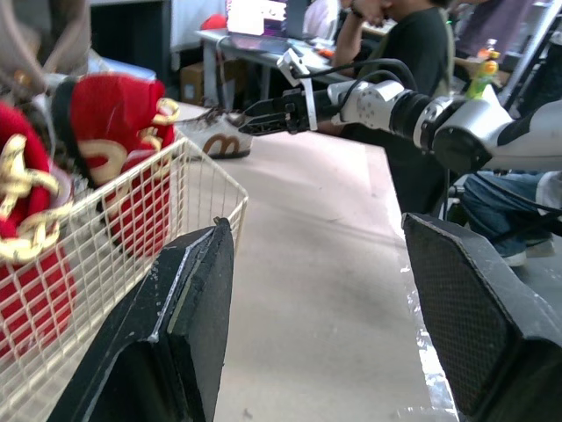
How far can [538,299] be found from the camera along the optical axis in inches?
2.44

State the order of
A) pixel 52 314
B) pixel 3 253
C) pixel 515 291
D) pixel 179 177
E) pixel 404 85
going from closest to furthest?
pixel 515 291 < pixel 3 253 < pixel 52 314 < pixel 179 177 < pixel 404 85

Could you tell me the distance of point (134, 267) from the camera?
0.32 m

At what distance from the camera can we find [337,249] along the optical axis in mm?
455

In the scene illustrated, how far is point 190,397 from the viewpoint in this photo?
2.50 inches

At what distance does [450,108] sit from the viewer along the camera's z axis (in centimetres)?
38.3

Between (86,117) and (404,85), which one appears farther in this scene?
(404,85)

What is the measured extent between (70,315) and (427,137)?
0.39 metres

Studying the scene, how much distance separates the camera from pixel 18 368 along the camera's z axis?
21.6 centimetres

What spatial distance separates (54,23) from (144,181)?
0.13m

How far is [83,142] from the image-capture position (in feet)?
0.80

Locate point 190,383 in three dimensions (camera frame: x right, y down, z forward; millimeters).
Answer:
(-17, 32, 62)

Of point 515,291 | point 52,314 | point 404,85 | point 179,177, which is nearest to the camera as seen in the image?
point 515,291

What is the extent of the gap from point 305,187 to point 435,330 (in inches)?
18.86

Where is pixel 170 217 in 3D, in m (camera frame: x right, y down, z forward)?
(-0.108, 0.010, 0.329)

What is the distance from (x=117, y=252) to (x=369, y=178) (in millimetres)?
456

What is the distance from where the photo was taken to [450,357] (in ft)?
0.25

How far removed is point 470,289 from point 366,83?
0.44 m

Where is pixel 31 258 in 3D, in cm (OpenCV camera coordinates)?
(-12.6, 2.5, 17.0)

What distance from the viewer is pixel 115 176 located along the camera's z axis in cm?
25.2

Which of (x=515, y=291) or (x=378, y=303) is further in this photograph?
(x=378, y=303)

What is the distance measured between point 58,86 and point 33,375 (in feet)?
0.65

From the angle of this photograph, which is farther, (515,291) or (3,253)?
(3,253)
